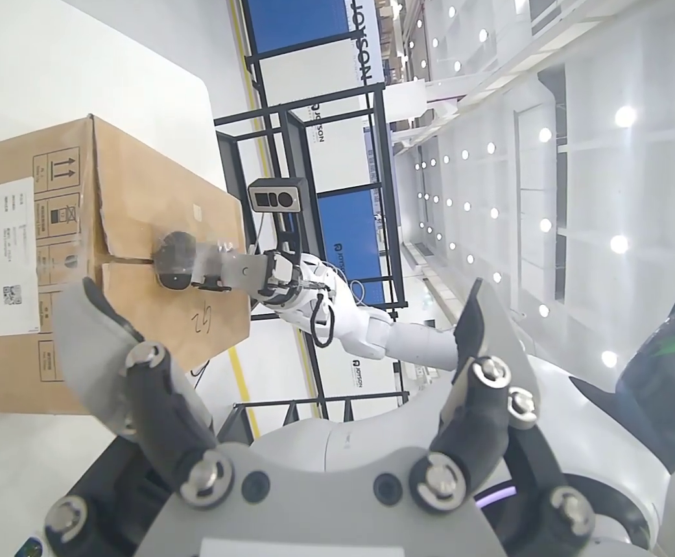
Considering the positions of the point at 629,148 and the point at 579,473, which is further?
the point at 629,148

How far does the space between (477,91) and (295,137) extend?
507.3 cm

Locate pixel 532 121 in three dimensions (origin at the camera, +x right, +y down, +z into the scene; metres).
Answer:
(3.137, -2.521, 4.910)

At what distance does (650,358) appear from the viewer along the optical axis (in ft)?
1.459

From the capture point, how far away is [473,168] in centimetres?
586.7

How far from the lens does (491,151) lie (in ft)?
18.105

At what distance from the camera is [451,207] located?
6330mm

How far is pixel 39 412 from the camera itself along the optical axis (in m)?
0.227

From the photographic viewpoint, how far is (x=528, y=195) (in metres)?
5.073

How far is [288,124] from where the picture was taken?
1090mm

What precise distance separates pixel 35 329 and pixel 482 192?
21.377 feet

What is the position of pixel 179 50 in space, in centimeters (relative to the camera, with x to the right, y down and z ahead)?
(-97.6, -140.9, 177.3)

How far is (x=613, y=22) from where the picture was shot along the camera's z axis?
3.689 meters

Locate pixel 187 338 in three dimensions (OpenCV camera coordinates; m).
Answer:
(-0.168, 0.068, 0.340)

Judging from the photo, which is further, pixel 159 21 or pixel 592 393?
pixel 159 21

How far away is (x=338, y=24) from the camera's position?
2713 mm

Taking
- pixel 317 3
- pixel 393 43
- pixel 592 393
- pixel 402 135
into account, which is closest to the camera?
pixel 592 393

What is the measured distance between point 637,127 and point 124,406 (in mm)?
5523

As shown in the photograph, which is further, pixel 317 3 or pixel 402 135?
pixel 402 135

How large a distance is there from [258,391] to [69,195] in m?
2.315

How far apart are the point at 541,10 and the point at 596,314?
4171mm

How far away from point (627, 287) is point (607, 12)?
3.419 metres

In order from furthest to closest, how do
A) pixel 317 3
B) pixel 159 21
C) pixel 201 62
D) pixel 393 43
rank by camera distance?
pixel 393 43, pixel 317 3, pixel 201 62, pixel 159 21
